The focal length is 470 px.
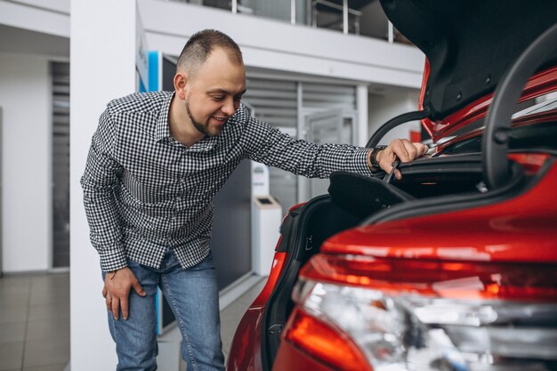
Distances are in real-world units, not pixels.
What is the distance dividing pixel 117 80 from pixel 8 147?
502cm

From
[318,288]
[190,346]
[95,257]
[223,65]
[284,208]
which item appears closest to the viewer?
[318,288]

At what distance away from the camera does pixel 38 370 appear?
10.2ft

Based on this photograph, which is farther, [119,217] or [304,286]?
[119,217]

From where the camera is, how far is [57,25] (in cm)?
624

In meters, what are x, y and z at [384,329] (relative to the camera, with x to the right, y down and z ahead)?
(0.14, 0.19, 0.61)

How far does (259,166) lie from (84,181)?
18.6 feet

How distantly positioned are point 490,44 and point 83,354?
2599 mm

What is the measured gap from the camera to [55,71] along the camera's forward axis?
7145mm

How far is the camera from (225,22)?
26.5ft

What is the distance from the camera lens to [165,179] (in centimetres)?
160

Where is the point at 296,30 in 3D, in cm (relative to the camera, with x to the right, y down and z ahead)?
(34, -292, 884)

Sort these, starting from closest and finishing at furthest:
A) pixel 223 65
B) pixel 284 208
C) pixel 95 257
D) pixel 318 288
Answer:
pixel 318 288 → pixel 223 65 → pixel 95 257 → pixel 284 208

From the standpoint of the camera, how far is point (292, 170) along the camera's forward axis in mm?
1800

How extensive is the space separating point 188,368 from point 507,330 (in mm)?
1561

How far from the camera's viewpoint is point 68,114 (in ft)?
23.5

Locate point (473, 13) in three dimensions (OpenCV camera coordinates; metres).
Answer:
(0.62, -0.54, 1.48)

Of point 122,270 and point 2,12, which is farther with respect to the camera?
point 2,12

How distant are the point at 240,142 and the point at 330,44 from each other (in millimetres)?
8017

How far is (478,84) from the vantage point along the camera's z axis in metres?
1.48

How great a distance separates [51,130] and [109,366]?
5.27 metres

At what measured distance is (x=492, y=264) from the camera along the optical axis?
1.94 feet

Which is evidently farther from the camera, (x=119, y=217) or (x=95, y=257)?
(x=95, y=257)
